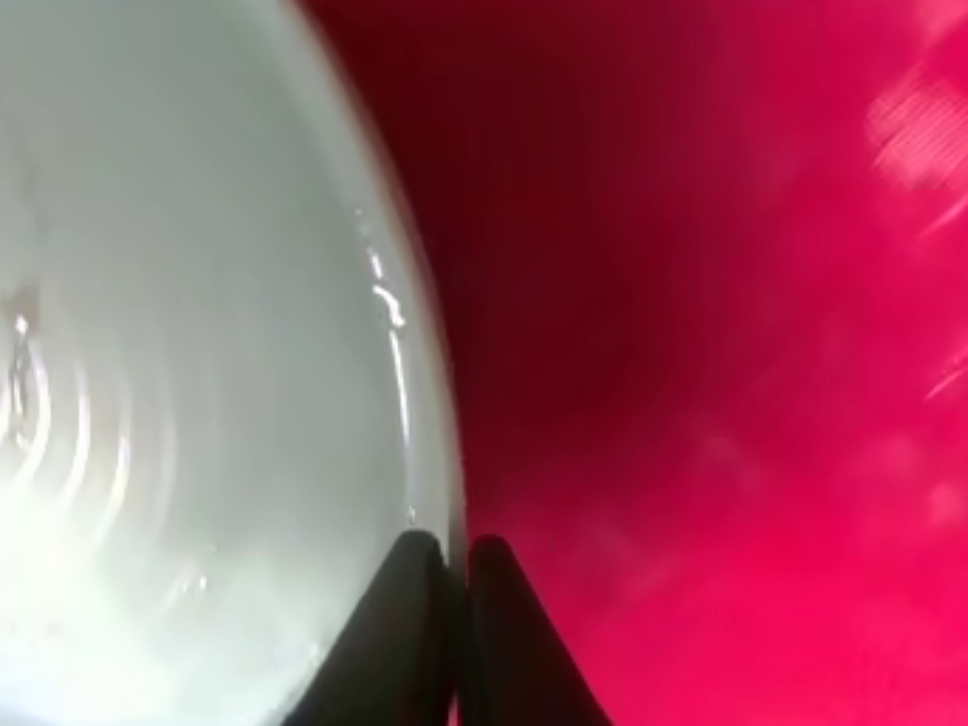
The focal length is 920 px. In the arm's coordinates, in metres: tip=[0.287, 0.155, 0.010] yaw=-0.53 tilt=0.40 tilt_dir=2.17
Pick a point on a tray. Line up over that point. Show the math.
Tray: pixel (910, 162)
Where the gripper would land: (497, 500)
Gap right in the image ~ 0.039 m
Gap up in the image ~ 0.044 m
Image right, in the arm's axes = (cos(yaw), sin(yaw)) = (cos(-0.53), sin(-0.53)) = (0.863, -0.506)
Image up, in the arm's axes = (-sin(yaw), cos(yaw)) = (0.506, 0.863)
Move = gap right * image right + gap up * image up = 0.039 * (0.863, -0.506) + 0.044 * (0.506, 0.863) = (0.056, 0.018) m
Target = tip + move = (0.287, 0.155) + (0.056, 0.018) = (0.343, 0.173) m
Length of the move = sqrt(0.056**2 + 0.018**2) = 0.059 m
Lined up before the move (within 0.02 m)? 0.059 >= 0.02, so no
